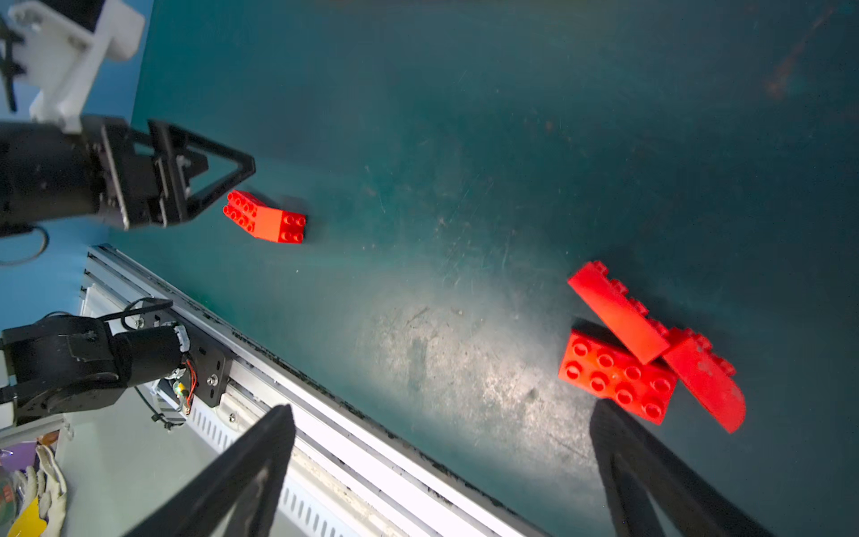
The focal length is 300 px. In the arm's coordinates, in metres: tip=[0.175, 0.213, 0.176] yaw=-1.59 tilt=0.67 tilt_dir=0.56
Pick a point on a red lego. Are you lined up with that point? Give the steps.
Red lego: pixel (597, 368)
Spot straight below the gripper: (507, 332)
Error right in the picture ~ 0.062 m
Error up in the picture ~ -0.015 m
Picture right, in the arm's axes = (cos(yaw), sin(yaw)) = (cos(-1.59), sin(-1.59)) = (-0.019, -1.000)
Picture up, in the arm's axes = (-sin(yaw), cos(yaw)) = (1.000, -0.019)
Move = error right * picture right + error up * picture up = 0.062 * (-0.019, -1.000) + (-0.015) * (1.000, -0.019) = (-0.016, -0.062) m
Target = tip + move = (0.175, 0.213) + (-0.016, -0.062) = (0.159, 0.151) m
Length of the move = sqrt((-0.016)**2 + (-0.062)**2) = 0.064 m
Lined up (within 0.02 m)? 0.064 >= 0.02, so no
